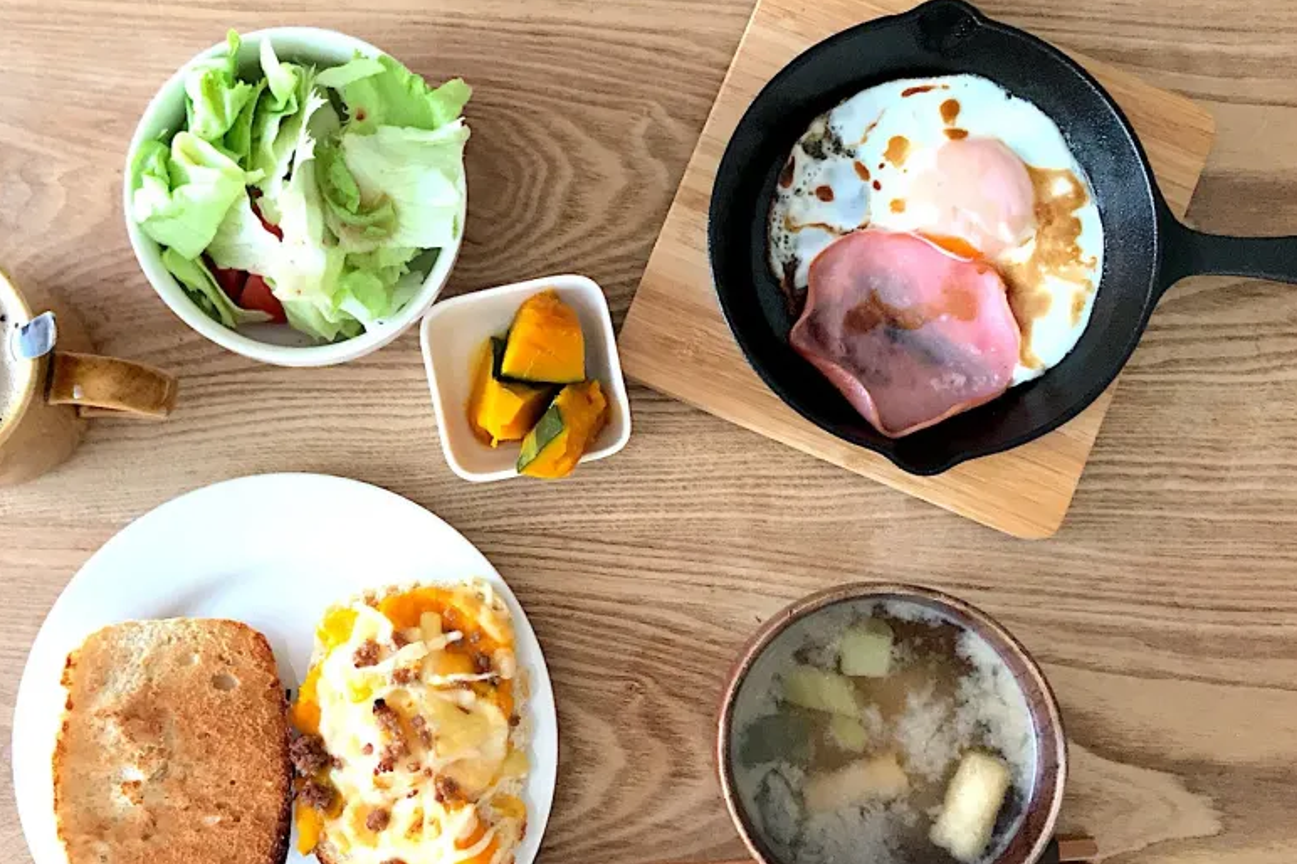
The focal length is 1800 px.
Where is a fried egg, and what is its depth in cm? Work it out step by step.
Pixel: (951, 199)
Edges: (800, 138), (1102, 256)
Size in pixels = √((1102 - 800)² + (256 - 138)²) = 324 px
Actual size ≈ 11.3 cm
Distance = focal length × actual size / size in pixels = 1800 × 11.3 / 324 = 62.8 cm
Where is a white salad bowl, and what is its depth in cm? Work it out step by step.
Pixel: (269, 333)
Edges: (215, 44), (316, 367)
Size in pixels = √((316 - 215)² + (367 - 44)²) = 338 px
Actual size ≈ 11.4 cm
Distance = focal length × actual size / size in pixels = 1800 × 11.4 / 338 = 60.7 cm
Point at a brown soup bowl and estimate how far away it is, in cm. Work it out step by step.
Pixel: (1032, 799)
Edges: (746, 648), (1039, 856)
Size in pixels = √((1039 - 746)² + (856 - 648)²) = 359 px
Actual size ≈ 11.7 cm
Distance = focal length × actual size / size in pixels = 1800 × 11.7 / 359 = 58.7 cm
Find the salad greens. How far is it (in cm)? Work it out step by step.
Pixel: (304, 190)
Edges: (133, 217), (459, 167)
Size in pixels = √((459 - 133)² + (217 - 167)²) = 330 px
Actual size ≈ 10.9 cm
Distance = focal length × actual size / size in pixels = 1800 × 10.9 / 330 = 59.5 cm
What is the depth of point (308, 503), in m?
0.640
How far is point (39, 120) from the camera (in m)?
0.655
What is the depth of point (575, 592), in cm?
65.3
